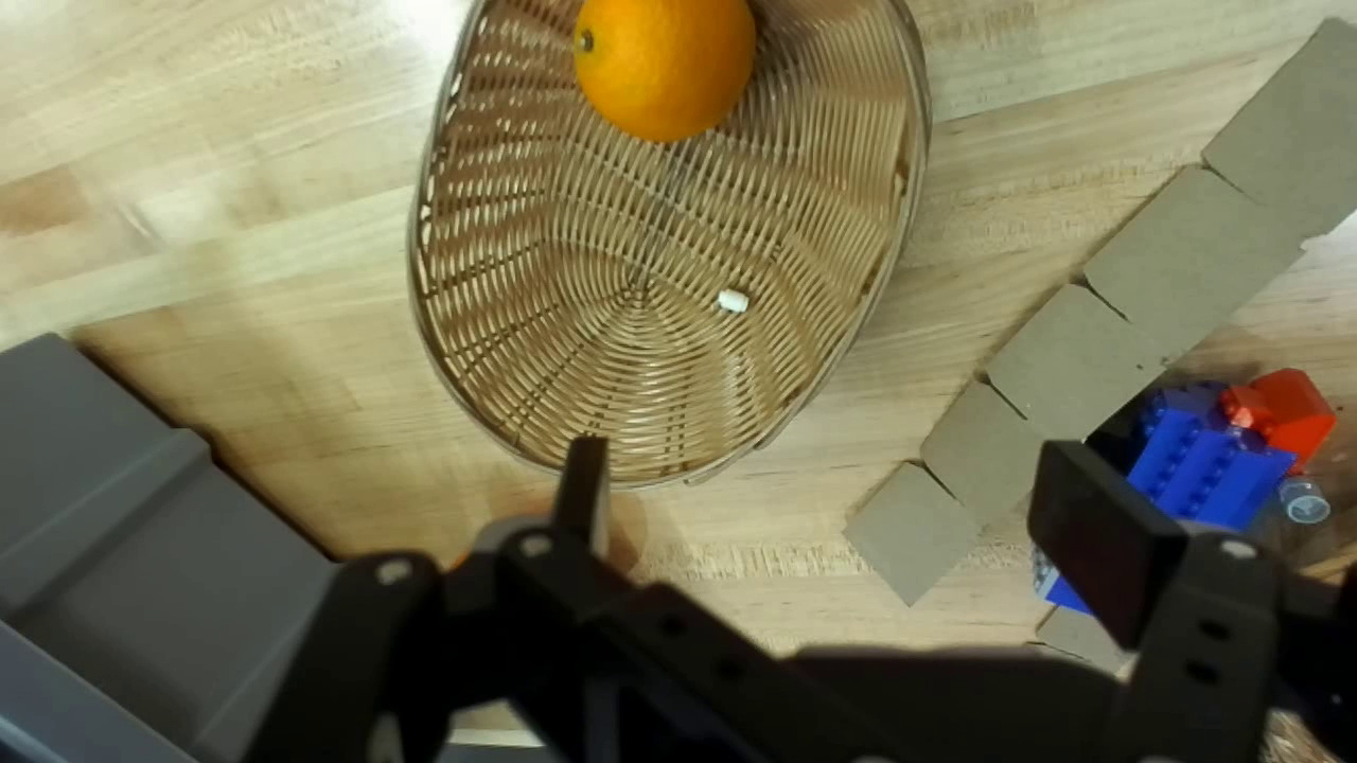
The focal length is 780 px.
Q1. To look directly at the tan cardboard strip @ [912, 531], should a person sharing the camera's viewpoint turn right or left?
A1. right

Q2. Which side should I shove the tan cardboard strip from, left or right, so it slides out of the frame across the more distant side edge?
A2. right

